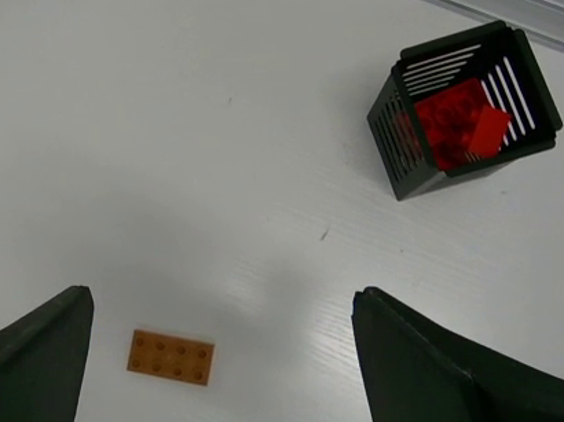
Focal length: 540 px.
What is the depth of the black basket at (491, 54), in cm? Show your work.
Actual size ≈ 12.3 cm
Opposite edges: (374, 138), (541, 77)
Apparent size = sqrt((541 - 374)^2 + (138 - 77)^2) = 178 px
Distance = focal length * actual size / apparent size = 540 * 12.3 / 178 = 37.3 cm
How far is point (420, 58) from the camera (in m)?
0.343
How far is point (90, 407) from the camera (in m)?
0.421
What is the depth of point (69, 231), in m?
0.443
